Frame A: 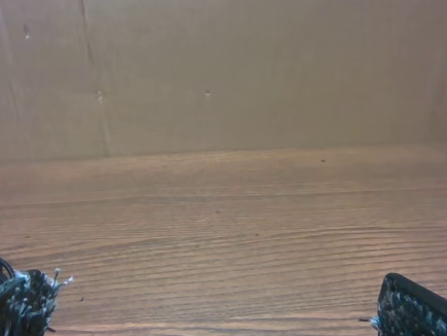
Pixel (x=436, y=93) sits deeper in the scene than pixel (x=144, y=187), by 4 inches.
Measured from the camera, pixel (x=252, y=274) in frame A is 14 inches away.
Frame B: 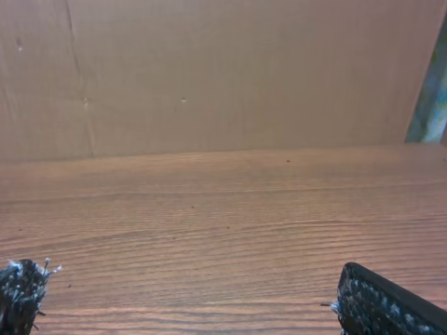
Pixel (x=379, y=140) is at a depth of 27 inches.
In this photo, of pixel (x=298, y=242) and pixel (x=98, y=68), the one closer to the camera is pixel (x=298, y=242).
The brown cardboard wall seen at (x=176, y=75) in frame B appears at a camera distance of 22 inches.
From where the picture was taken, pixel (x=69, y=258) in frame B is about 14 inches away.
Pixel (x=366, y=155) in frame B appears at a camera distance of 25 inches.
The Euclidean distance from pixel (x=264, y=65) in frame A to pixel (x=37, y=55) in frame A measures 15 inches.
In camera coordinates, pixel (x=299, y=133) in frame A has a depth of 25 inches.
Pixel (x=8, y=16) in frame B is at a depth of 19 inches.
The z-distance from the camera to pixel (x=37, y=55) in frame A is 22 inches.
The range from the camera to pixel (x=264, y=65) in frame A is 23 inches.
